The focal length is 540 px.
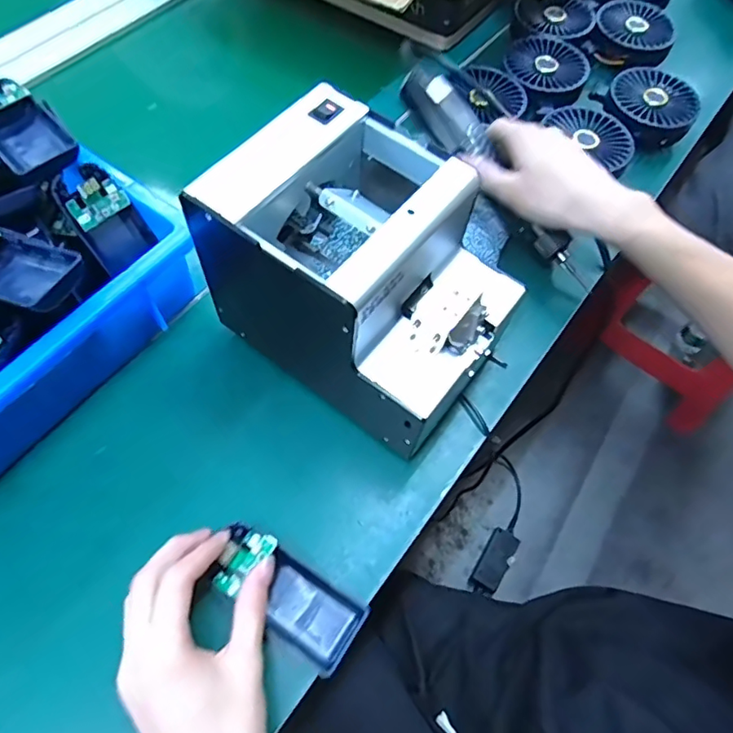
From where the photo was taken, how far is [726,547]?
43.55 inches

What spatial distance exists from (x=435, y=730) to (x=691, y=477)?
0.910 metres

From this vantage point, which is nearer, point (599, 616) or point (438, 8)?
point (599, 616)

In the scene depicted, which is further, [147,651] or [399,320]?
[399,320]

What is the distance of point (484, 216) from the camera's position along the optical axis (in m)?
0.477

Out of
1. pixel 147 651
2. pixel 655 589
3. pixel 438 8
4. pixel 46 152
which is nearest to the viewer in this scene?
pixel 147 651

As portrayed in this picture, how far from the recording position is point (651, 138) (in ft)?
1.778

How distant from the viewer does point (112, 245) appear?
398 mm

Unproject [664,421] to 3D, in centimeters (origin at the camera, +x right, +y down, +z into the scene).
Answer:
(62.2, 11.4, 112.0)

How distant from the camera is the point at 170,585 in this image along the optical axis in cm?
29.6

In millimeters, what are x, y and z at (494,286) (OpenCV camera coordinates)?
(84, -52, 356)

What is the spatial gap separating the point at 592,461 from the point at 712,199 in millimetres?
567

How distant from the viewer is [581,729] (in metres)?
0.385

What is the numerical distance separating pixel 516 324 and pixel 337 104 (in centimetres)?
21.9

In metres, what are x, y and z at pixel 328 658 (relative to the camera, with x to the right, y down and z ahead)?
(-0.022, 0.173, 0.318)

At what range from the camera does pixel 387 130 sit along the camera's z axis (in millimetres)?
340

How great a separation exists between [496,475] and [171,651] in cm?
98.0

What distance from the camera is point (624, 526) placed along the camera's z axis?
1.125 meters

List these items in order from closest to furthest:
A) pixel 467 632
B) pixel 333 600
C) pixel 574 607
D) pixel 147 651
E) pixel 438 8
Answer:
pixel 147 651
pixel 333 600
pixel 467 632
pixel 574 607
pixel 438 8

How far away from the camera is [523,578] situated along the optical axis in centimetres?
104.3

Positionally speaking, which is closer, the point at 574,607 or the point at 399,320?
the point at 399,320

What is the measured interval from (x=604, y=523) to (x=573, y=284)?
2.749 feet

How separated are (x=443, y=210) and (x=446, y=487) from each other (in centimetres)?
18.6
